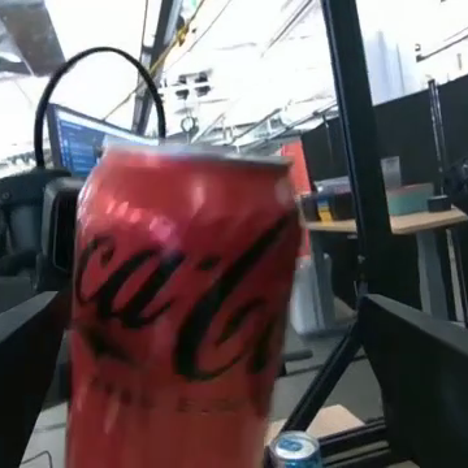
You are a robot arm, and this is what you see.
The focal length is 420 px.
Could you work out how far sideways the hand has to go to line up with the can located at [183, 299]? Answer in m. 0.008 left
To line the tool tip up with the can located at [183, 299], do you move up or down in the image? up
